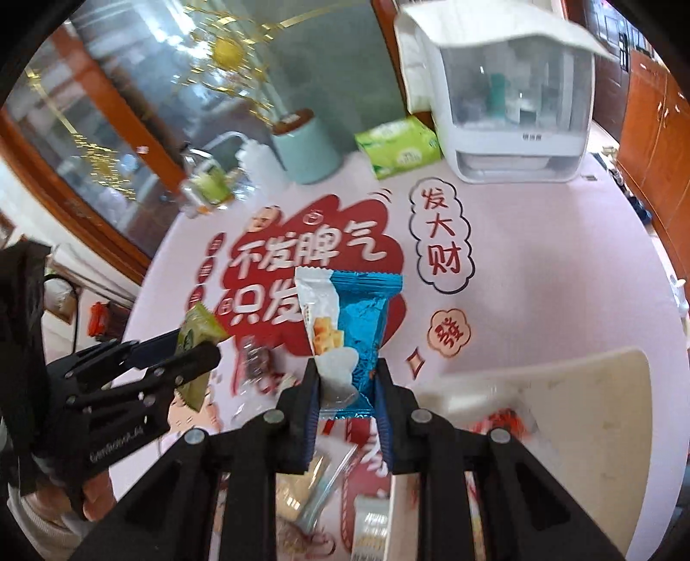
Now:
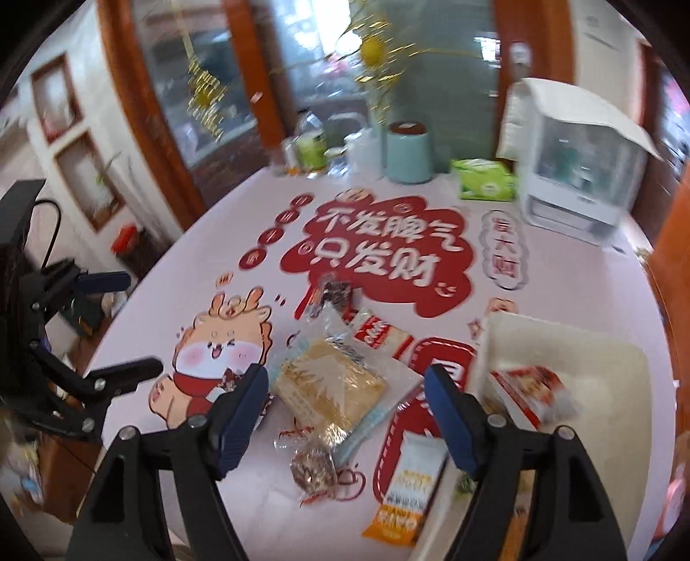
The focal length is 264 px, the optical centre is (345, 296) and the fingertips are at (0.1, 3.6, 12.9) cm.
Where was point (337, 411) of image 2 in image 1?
[286, 489]
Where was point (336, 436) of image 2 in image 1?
[295, 507]
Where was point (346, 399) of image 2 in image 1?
[290, 480]
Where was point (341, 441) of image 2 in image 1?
[301, 511]
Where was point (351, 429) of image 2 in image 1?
[306, 502]
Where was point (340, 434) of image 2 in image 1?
[297, 506]
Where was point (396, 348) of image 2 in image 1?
[325, 422]
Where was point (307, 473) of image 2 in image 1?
[281, 544]
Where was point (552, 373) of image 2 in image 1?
[515, 414]
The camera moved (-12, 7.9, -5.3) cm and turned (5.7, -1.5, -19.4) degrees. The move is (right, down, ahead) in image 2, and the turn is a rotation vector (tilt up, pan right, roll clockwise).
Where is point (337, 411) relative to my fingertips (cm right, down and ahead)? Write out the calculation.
Match in image 1: (286, 489)
Lens distortion: too large to triangulate
Depth ~ 26.0 cm
Right of the camera ~ -0.9 cm
Down from the camera ~ 12.1 cm
From the fingertips = (right, down, depth) - fingertips = (-0.9, 12.1, 26.0) - (0.1, 3.6, 12.9) = (-1.0, 8.5, 13.1) cm
Between the fingers? no
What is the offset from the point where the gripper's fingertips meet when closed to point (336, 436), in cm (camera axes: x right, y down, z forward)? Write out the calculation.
Match in image 1: (295, 507)
Lens distortion: too large to triangulate
Depth ~ 25.0 cm
Right of the camera ~ -1.0 cm
Down from the camera ~ 14.6 cm
From the fingertips = (right, down, depth) - fingertips = (-1.0, 14.6, 25.0) - (0.1, 3.6, 12.9) = (-1.1, 11.0, 12.1) cm
Between the fingers? no
